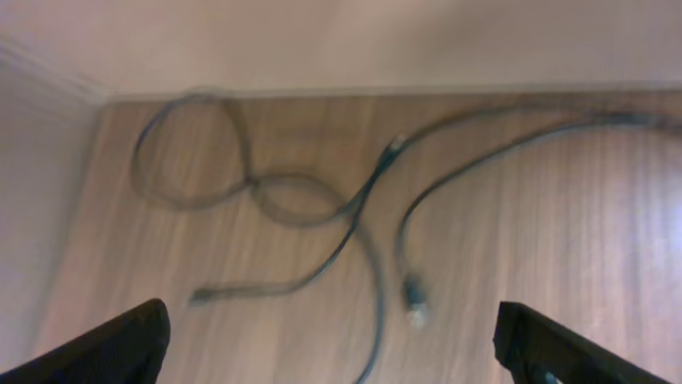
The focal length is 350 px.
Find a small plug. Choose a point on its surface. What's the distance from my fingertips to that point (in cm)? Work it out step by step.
Where the fingertips would meet: at (336, 317), depth ~ 9.5 cm
Small plug: at (412, 291), depth ~ 27.8 cm
Ahead = object depth - fingertip depth = 27.8 - 9.5 = 18.3 cm
Right of the fingertips ~ 6.1 cm
Down from the fingertips ~ 4.6 cm
Total distance = sqrt(ahead**2 + right**2 + down**2) = sqrt(18.3**2 + 6.1**2 + 4.6**2) = 19.8 cm
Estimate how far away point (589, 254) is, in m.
0.242
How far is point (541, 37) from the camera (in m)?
0.221
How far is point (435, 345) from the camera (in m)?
0.264
